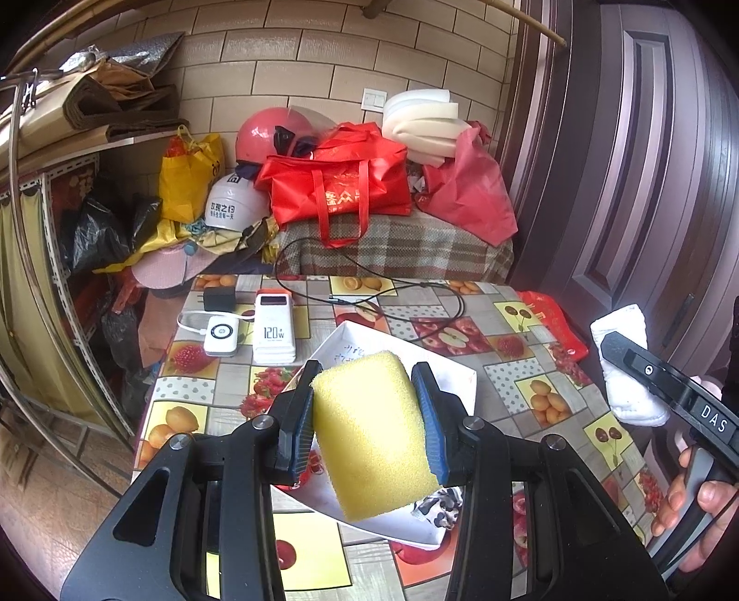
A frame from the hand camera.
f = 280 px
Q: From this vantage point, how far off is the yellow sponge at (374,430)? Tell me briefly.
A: The yellow sponge at (374,430) appears at a camera distance of 3.6 in.
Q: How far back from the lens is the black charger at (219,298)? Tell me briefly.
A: In this image, the depth of the black charger at (219,298) is roughly 19.6 in.
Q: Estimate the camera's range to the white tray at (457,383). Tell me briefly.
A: The camera is separated from the white tray at (457,383) by 18.1 in.
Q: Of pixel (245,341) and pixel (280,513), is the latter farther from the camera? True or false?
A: False
